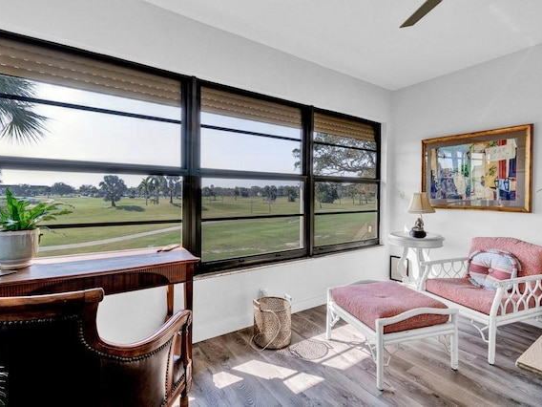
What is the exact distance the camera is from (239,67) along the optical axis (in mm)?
2741

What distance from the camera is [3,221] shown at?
155 cm

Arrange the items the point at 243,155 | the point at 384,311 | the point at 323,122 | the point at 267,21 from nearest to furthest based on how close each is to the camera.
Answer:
1. the point at 384,311
2. the point at 267,21
3. the point at 243,155
4. the point at 323,122

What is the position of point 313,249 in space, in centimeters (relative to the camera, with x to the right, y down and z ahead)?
(49, 53, 342)

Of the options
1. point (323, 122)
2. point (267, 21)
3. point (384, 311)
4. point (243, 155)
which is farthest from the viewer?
point (323, 122)

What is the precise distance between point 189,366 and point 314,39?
2.78 meters

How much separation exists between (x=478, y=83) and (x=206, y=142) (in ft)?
9.77

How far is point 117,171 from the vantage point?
90.0 inches

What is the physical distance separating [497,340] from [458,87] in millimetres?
2646

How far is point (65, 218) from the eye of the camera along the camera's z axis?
213 cm

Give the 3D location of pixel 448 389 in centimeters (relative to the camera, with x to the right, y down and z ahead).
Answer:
(114, 120, 192)

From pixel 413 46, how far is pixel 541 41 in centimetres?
115

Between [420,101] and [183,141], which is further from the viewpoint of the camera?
[420,101]

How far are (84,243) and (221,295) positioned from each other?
117cm

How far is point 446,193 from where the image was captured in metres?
3.49

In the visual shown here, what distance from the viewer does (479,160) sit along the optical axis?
3.20 metres

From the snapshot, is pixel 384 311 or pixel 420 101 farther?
pixel 420 101

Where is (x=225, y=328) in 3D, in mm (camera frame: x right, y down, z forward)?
(-407, 1121, 2700)

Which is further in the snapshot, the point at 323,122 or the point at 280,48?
the point at 323,122

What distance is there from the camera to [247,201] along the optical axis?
2.96 metres

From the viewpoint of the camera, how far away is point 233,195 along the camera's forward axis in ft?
9.41

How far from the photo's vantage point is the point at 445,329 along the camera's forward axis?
210 centimetres

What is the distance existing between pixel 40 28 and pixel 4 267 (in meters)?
1.50
